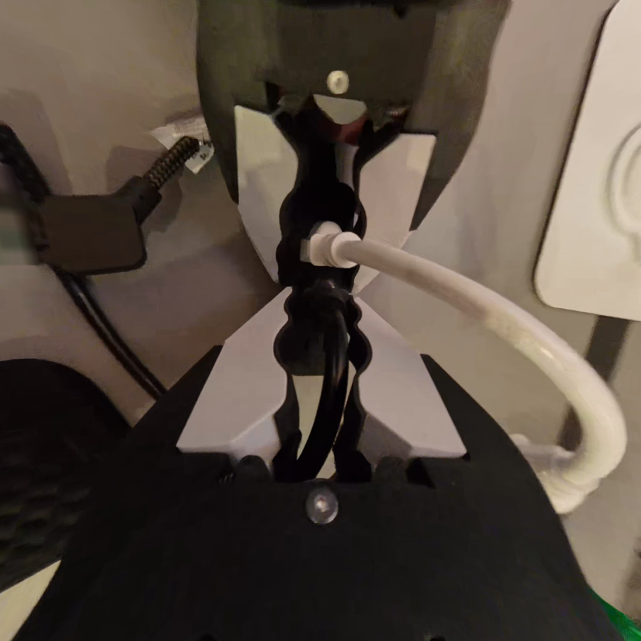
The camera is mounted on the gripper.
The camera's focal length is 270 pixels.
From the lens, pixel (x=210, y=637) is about 4 cm away.
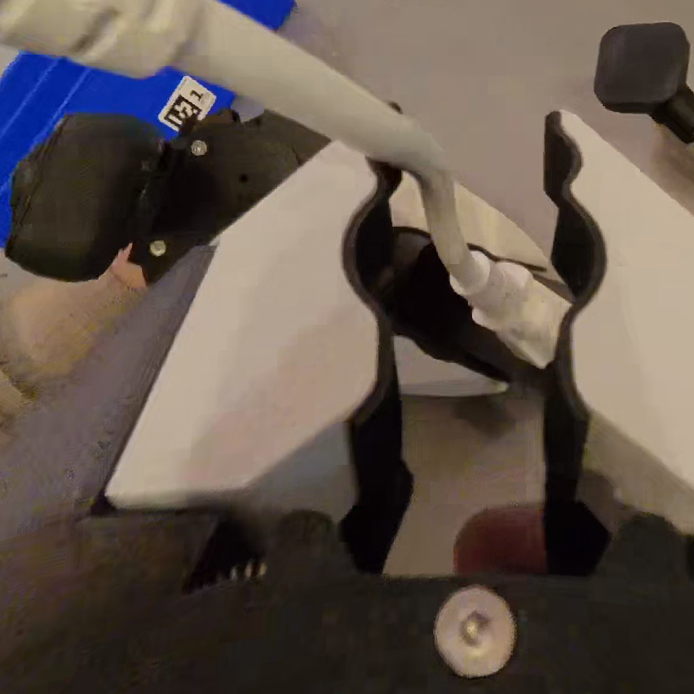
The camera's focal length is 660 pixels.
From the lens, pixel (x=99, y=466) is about 8 cm away.
